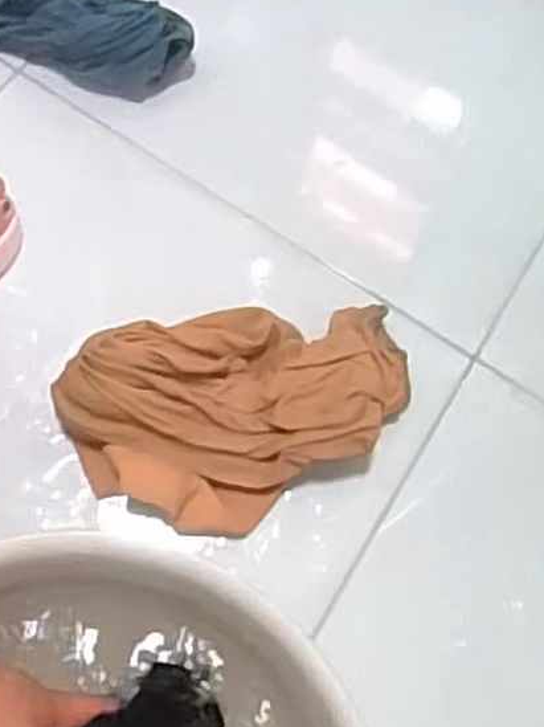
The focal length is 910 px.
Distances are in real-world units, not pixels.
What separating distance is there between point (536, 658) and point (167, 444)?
0.890 feet

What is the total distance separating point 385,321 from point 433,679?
0.749 ft

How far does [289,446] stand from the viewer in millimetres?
563

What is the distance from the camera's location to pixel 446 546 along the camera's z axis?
626 mm

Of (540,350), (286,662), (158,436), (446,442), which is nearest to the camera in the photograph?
(286,662)

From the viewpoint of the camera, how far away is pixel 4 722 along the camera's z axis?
1.199ft

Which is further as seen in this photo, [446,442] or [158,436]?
[446,442]

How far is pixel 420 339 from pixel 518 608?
18.4 centimetres

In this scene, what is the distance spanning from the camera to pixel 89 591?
1.613ft

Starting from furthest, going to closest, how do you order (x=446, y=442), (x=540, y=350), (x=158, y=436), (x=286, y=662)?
(x=540, y=350)
(x=446, y=442)
(x=158, y=436)
(x=286, y=662)

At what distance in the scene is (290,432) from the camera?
1.850 feet

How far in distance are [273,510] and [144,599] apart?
0.422 feet

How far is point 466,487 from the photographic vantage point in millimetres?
632

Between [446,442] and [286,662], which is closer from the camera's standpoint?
[286,662]

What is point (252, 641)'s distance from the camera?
0.477 metres

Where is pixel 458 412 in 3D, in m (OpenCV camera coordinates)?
(0.129, 0.032, 0.637)

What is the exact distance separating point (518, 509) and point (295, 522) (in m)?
0.151

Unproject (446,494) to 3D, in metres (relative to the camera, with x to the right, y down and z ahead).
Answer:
(0.118, 0.086, 0.631)

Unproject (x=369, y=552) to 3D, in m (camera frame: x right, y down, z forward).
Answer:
(0.065, 0.122, 0.621)

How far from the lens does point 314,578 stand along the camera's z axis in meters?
0.605

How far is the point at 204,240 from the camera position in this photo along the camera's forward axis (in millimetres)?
657

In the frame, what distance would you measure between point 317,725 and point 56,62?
49.0 cm
